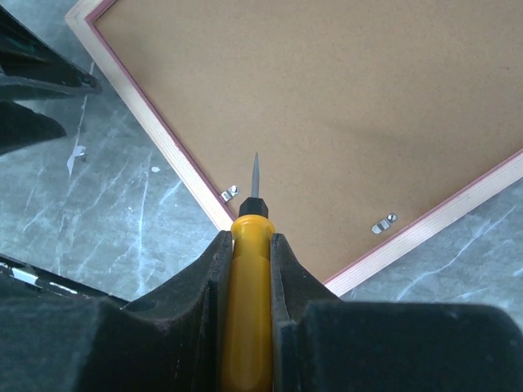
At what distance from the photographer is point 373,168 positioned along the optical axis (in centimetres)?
28.7

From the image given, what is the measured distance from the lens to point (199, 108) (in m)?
0.309

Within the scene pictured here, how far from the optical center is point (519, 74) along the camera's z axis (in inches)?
10.34

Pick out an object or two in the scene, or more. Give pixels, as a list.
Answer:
- thin blade (255, 172)
- screwdriver (247, 310)

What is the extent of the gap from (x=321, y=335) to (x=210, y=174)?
0.287 meters

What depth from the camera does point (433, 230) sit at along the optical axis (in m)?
0.280

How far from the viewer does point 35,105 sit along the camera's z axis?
1.131ft

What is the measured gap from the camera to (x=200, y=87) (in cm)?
30.7

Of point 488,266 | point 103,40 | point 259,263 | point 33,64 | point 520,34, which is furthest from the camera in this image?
point 103,40

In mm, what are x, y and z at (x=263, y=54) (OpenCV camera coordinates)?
(1, -117, 293)

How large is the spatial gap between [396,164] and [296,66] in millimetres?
114

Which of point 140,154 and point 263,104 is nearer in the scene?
point 263,104

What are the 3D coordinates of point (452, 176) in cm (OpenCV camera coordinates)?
(15.2, -1.6, 27.8)

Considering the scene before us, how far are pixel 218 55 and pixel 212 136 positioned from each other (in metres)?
0.068

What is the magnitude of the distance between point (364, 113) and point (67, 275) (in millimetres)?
322

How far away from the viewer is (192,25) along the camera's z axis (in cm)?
30.5

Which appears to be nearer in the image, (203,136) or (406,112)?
(406,112)

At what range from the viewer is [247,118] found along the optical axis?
30.1 centimetres
